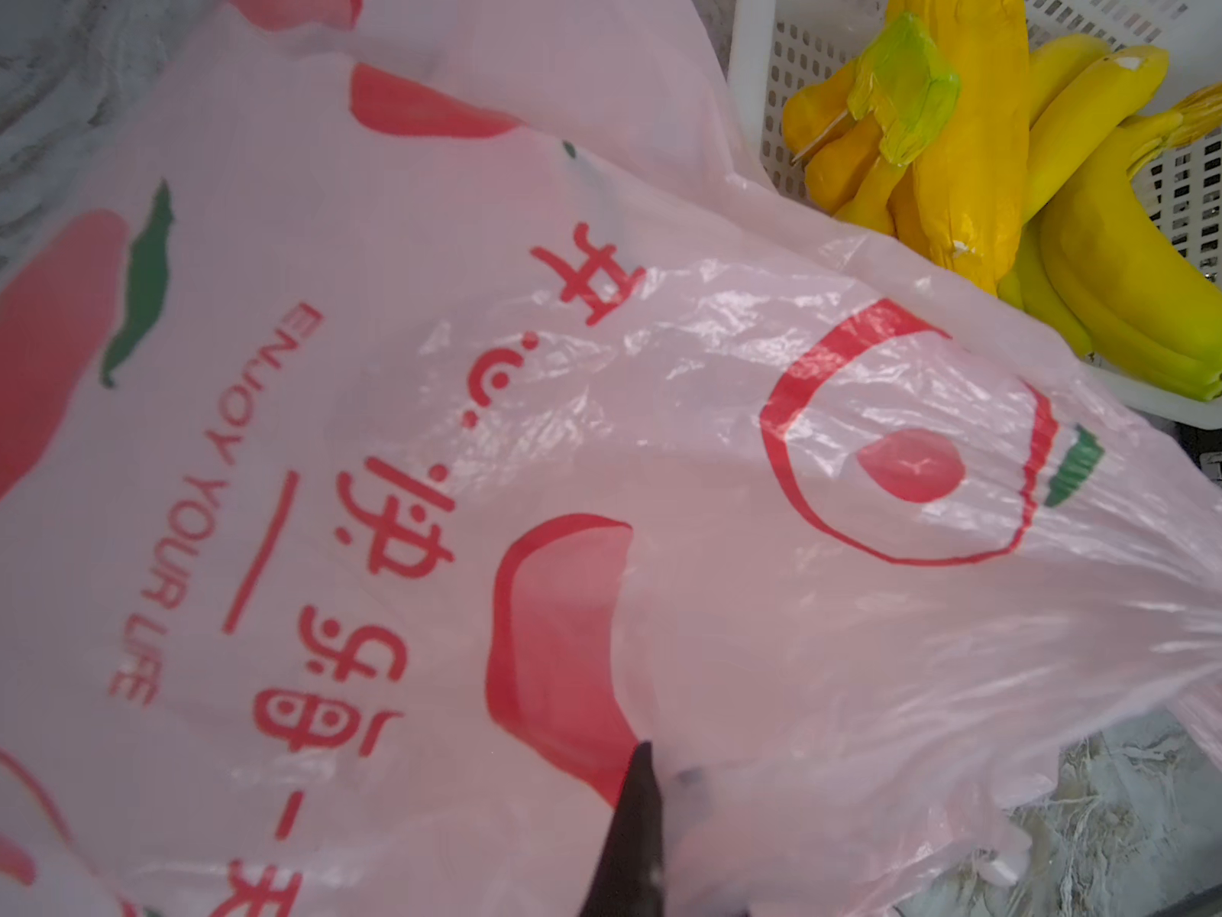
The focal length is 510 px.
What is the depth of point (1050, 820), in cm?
38.4
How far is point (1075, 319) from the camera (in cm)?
32.8
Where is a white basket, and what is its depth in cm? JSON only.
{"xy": [1199, 189], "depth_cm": 33.4}
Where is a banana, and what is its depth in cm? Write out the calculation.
Position in the image: (1117, 84)
Edges: (1056, 97), (1101, 141)
Span in pixels = sqrt((1101 - 1056)^2 + (141 - 97)^2) = 63 px
Actual span: about 3.3 cm
Distance from the camera = focal length * actual span / span in pixels = 510 * 3.3 / 63 = 26.7 cm
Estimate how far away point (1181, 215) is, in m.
0.339
